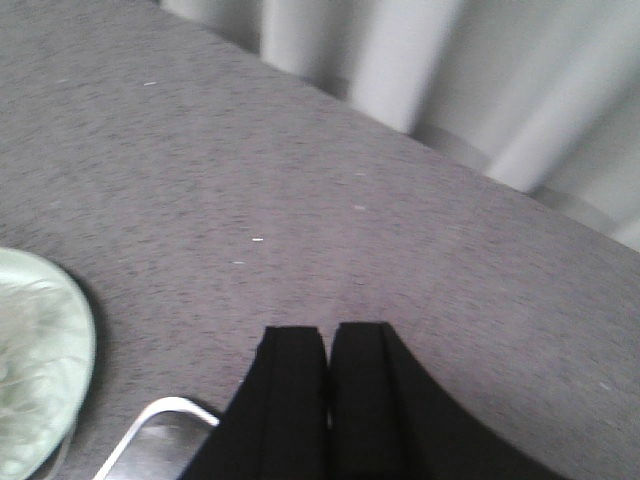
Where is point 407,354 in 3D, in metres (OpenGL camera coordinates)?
(0.018, -0.025, -0.099)

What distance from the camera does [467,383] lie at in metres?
0.384

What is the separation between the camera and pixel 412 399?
0.083 meters

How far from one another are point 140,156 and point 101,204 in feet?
0.188

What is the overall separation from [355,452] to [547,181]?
17.90 inches

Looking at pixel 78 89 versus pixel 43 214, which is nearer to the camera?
pixel 43 214

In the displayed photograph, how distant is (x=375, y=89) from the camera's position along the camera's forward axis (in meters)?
0.487

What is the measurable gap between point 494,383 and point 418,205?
0.539ft

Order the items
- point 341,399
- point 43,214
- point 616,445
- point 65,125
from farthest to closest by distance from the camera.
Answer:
point 65,125, point 43,214, point 616,445, point 341,399

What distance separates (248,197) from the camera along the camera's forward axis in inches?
17.32

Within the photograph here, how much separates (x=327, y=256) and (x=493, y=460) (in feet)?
1.163

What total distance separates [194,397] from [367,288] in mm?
159

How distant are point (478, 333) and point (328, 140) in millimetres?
223

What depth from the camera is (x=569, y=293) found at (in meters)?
0.430

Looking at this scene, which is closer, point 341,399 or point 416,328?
point 341,399

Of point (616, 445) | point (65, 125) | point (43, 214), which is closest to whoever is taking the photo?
point (616, 445)

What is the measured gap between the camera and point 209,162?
1.484ft

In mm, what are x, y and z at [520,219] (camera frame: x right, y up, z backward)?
(189, 8, -461)

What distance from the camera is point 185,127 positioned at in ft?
1.536

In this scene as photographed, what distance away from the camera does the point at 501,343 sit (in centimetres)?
40.2

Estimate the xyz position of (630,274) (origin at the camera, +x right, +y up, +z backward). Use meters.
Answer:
(0.281, -0.041, -0.446)

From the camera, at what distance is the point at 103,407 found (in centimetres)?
34.7

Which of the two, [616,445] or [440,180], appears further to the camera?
[440,180]
